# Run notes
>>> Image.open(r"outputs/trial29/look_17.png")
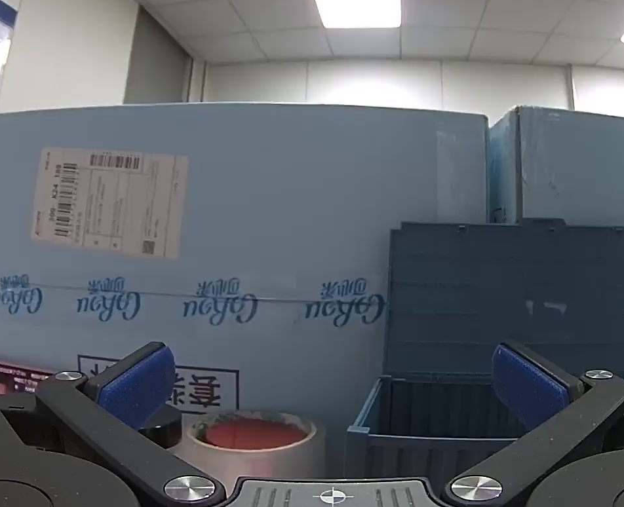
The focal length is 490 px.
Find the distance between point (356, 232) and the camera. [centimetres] ~32.8 cm
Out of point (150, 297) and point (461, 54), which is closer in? point (150, 297)
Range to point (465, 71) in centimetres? ~375.0 cm
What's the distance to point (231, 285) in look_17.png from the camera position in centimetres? ~33.1 cm
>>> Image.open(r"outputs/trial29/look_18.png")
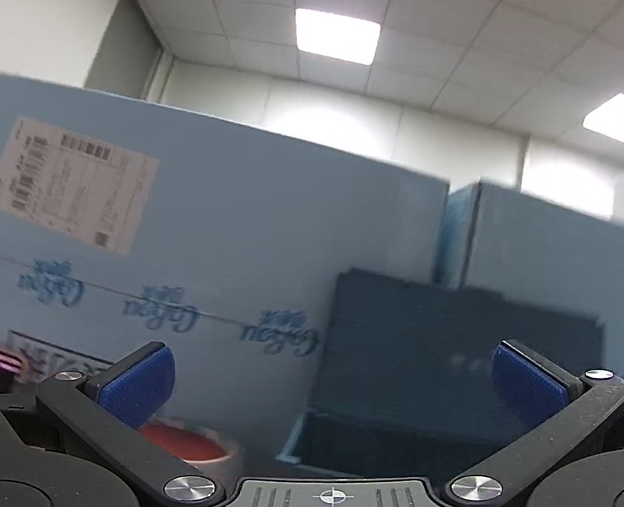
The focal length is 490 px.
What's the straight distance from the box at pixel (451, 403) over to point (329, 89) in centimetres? ~400.1 cm
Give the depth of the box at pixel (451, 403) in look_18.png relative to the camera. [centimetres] ~29.8 cm
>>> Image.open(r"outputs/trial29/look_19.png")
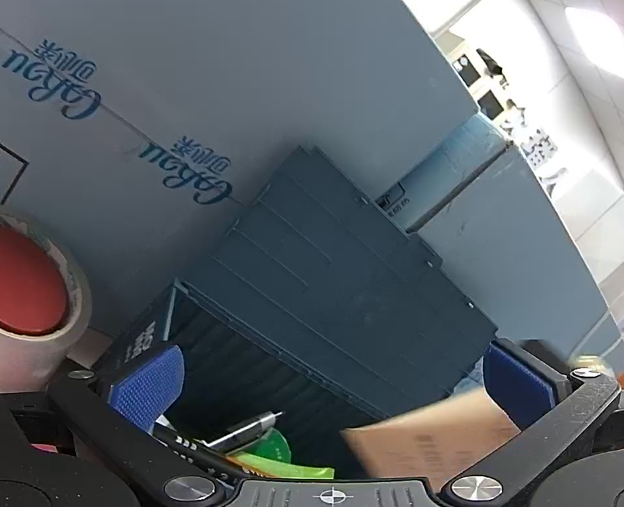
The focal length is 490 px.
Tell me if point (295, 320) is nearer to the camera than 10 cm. no
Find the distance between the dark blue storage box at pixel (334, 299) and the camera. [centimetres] ~27.6 cm
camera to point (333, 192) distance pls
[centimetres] ~25.3 cm
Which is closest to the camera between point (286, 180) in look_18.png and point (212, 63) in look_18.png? point (286, 180) in look_18.png
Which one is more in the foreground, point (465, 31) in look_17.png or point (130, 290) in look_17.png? point (130, 290) in look_17.png
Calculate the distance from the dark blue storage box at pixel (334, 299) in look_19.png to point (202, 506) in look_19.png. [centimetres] ~21.7 cm
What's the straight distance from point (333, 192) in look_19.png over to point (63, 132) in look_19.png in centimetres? ~14.2 cm
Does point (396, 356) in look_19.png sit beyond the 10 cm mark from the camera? yes
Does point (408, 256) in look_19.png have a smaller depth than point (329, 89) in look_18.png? yes
